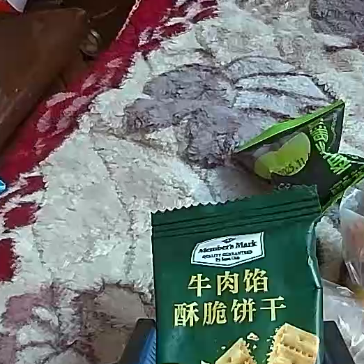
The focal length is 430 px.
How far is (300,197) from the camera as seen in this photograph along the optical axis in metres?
0.119

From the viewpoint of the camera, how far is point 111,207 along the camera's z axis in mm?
247

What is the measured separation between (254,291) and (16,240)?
19.2cm

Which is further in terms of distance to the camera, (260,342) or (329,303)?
(329,303)

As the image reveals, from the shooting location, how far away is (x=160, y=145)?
262 mm

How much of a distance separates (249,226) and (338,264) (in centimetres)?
9.6

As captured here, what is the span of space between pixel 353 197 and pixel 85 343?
5.71 inches

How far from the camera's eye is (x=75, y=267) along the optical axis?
227 mm

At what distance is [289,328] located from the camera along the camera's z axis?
0.101 metres

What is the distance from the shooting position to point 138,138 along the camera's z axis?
0.268 meters

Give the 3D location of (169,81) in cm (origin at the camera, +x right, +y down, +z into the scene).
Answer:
(-1.0, -7.3, 30.8)

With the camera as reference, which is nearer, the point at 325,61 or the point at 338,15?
the point at 325,61

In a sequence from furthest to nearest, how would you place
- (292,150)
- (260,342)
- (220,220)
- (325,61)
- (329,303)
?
(325,61) → (292,150) → (329,303) → (220,220) → (260,342)

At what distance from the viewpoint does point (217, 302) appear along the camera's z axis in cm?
11.2

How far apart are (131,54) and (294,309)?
30.5 centimetres

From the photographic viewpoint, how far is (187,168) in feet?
0.823

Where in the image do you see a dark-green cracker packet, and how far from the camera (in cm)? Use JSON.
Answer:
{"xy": [239, 358], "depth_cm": 10.1}

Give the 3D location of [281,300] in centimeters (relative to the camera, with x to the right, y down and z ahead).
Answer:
(2.5, 3.1, 10.5)
